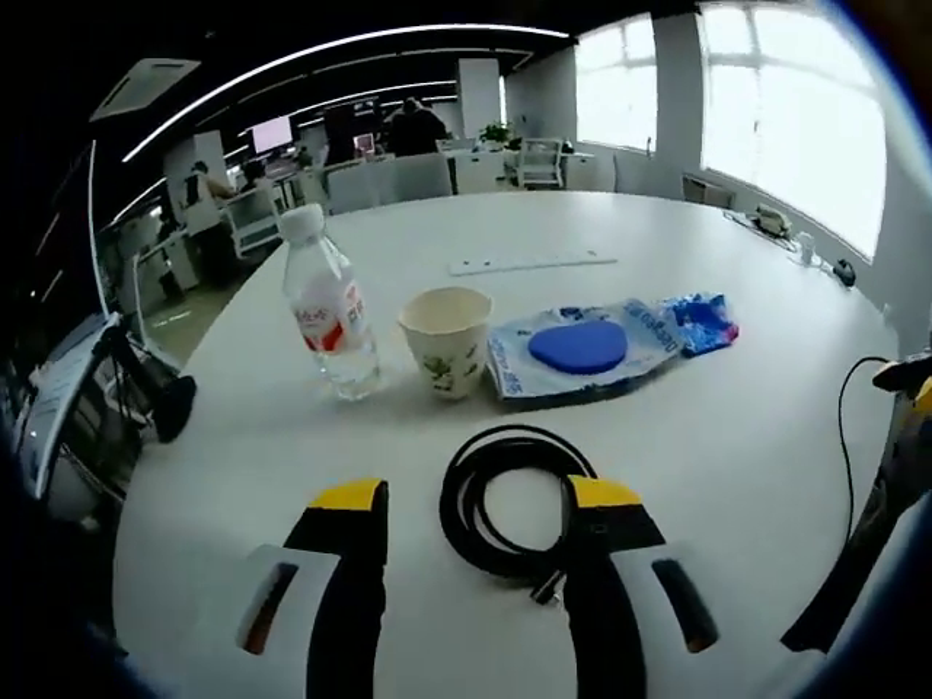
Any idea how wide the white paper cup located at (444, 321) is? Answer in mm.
Around 61 millimetres.
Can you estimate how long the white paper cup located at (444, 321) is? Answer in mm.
Around 93 millimetres.
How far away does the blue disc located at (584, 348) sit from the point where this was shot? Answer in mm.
Around 292 millimetres.
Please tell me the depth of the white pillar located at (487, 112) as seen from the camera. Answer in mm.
Around 4371 millimetres.
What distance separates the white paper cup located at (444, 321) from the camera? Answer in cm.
Around 26.4 centimetres.
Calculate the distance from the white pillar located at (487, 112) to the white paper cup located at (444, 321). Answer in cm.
Around 585.6 centimetres.
